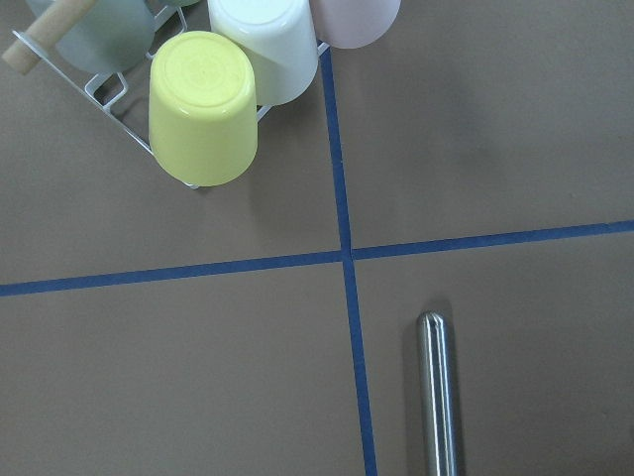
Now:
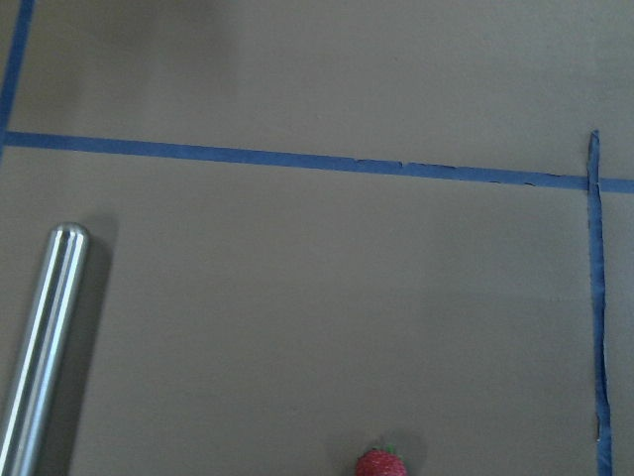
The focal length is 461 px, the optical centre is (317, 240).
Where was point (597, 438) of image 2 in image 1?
out of view
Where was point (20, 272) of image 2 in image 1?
[392, 350]
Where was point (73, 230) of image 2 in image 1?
[435, 317]
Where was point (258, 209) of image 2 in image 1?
[545, 274]
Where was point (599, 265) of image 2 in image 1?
out of view
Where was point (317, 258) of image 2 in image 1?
[595, 303]
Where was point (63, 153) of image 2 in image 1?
[397, 258]
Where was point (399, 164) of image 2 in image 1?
out of view
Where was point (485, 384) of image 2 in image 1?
out of view
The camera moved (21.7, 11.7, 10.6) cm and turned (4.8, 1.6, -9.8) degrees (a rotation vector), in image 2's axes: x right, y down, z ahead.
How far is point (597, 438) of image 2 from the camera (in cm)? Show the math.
Match in image 1: out of view, so can't triangulate
Estimated depth ≈ 28.5 cm
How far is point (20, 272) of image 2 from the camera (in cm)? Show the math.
Match in image 1: (392, 350)
Lens distortion: small
With the camera's turn undone = (392, 350) rotated by (-4.8, -1.6, 9.8) degrees = (357, 402)
Parallax in x = 357 - 20 = 337 px
Pixels from centre = 357 - 317 = 40 px
Depth = (focal length * move right - pixels from centre * move ahead) / parallax = (461 * 21.7 - 40 * 10.6) / 337 = (10003.7 - 424) / 337 = 9579.7 / 337 = 28.4 cm
